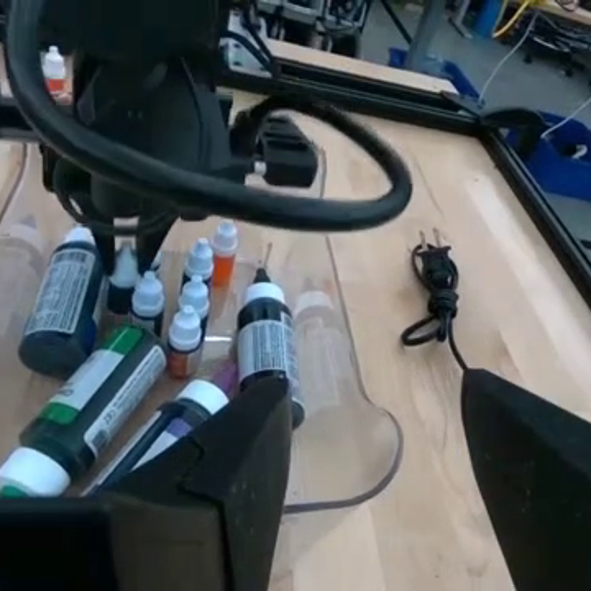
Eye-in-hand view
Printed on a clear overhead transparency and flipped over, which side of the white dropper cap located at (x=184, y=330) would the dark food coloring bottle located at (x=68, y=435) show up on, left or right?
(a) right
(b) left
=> a
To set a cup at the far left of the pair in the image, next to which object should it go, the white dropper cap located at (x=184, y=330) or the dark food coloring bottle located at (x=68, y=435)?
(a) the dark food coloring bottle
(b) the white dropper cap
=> a
